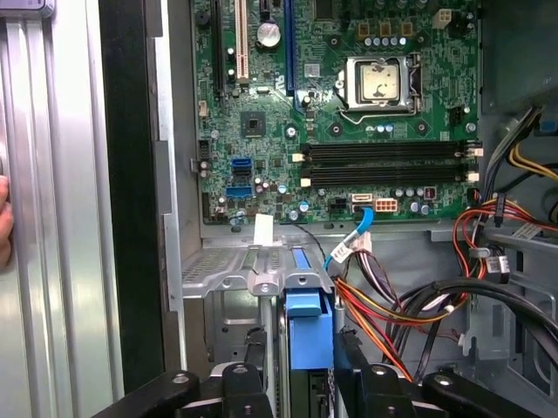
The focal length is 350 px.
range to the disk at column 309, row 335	0.168m
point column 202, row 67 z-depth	0.293m
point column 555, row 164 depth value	0.312m
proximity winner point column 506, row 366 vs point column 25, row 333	Point column 506, row 366
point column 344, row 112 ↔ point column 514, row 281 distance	0.189m
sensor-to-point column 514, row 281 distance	0.260m
